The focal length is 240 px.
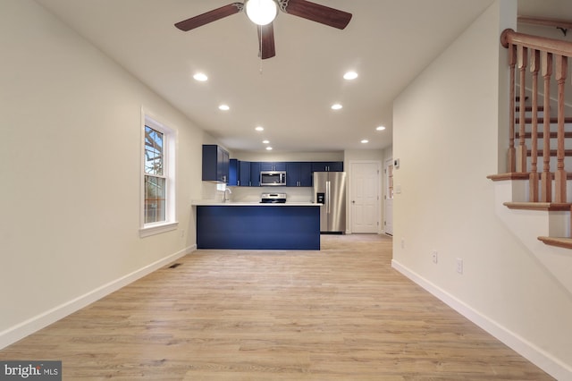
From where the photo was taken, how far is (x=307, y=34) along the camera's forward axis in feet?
6.61

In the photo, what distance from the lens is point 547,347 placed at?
4.44ft

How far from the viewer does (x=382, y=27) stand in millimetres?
1938

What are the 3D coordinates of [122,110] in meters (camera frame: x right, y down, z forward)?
(-1.79, -0.88, 2.60)

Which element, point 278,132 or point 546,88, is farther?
point 278,132

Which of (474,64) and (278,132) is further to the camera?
(278,132)

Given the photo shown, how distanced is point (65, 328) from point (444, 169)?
3.39 meters

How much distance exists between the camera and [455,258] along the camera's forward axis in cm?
208

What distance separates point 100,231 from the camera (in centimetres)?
228

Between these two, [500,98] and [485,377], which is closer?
[485,377]

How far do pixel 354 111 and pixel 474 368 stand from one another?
3.34m

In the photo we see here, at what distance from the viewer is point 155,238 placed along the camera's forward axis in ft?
10.6

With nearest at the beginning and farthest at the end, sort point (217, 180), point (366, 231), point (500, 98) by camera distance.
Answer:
1. point (500, 98)
2. point (217, 180)
3. point (366, 231)

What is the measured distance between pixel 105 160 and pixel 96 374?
1834mm

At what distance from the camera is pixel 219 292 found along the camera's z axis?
2.45 meters

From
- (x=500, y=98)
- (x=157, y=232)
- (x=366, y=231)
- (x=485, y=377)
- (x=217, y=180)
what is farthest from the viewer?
(x=366, y=231)

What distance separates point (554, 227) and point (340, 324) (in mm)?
1465

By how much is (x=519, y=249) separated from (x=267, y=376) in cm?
173

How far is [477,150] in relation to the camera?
184 centimetres

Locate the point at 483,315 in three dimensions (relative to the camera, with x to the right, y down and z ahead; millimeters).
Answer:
(1485, 940, 1784)

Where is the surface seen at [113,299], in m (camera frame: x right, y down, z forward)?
(-1.66, 1.05, 2.28)

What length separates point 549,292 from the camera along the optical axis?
134 cm

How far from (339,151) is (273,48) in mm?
5672
